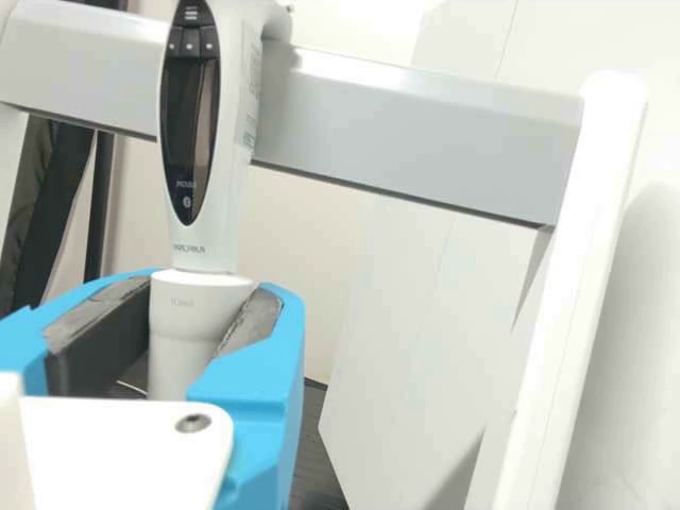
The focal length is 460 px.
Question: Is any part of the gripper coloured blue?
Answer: Yes, the gripper has bright blue parts.

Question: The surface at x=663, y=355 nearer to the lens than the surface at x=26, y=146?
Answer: Yes

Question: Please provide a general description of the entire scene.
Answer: A gripper with dark pads holds a white handheld device, which resembles an electronic pipette, in an upright position. Behind it stands a white and light grey frame with a broad horizontal bar. Pale surfaces fill most of the background, with some dark items visible at the left.

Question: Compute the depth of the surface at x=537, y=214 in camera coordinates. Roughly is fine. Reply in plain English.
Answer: Around 17 cm.

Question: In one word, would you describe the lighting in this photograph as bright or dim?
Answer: Bright

